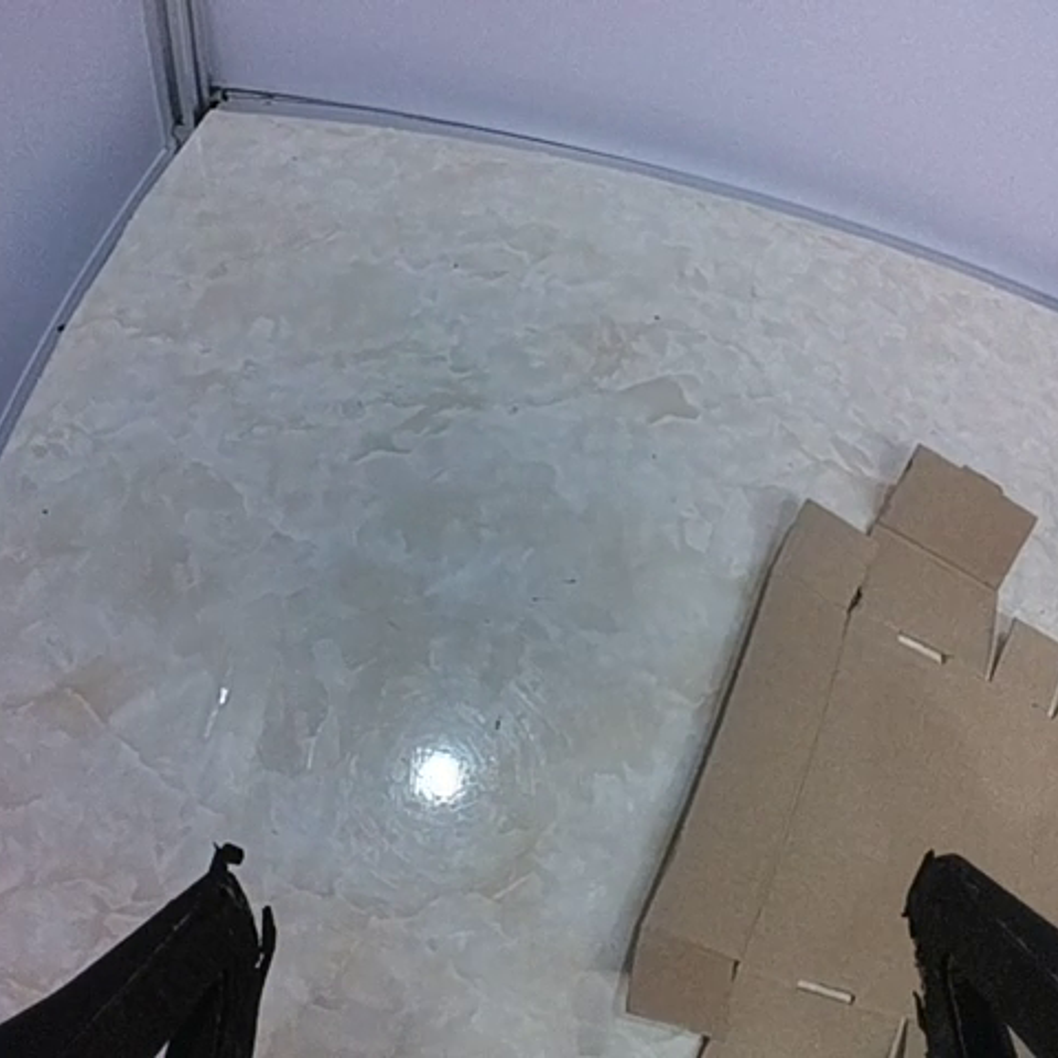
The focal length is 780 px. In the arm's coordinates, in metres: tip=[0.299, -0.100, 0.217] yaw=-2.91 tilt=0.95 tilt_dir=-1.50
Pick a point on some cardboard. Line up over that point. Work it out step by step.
Cardboard: pixel (876, 739)
Where the gripper would land: (466, 909)
Gap right in the picture ≈ 0.189 m
Gap up in the picture ≈ 0.069 m
Picture right, in the arm's axes = (cos(yaw), sin(yaw)) = (cos(-2.91), sin(-2.91)) = (-0.973, -0.230)
Picture up, in the arm's axes = (-sin(yaw), cos(yaw)) = (0.230, -0.973)
Move = gap right · picture right + gap up · picture up = 0.189 · (-0.973, -0.230) + 0.069 · (0.230, -0.973) = (-0.168, -0.111) m
Goal = tip + move = (0.299, -0.100) + (-0.168, -0.111) = (0.131, -0.211) m
Length of the move = √((-0.168)² + (-0.111)²) = 0.201 m
Lined up to begin with (within 0.02 m)? 0.201 ≥ 0.02, so no
